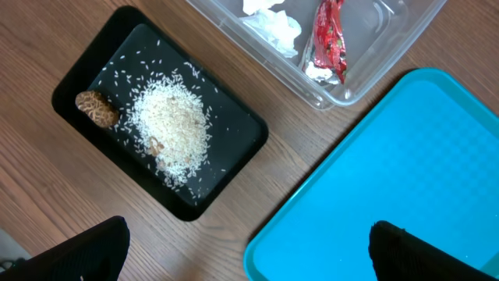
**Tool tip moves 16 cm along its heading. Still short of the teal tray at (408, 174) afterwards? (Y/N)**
Y

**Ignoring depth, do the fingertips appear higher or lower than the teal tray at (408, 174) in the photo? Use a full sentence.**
The fingertips are lower in the photo.

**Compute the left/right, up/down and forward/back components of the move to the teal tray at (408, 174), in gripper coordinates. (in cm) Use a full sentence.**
You'd move 24 cm to the right, 14 cm down and 25 cm forward.

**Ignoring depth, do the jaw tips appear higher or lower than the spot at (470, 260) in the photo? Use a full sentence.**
In the photo, the jaw tips appear higher than the spot at (470, 260).

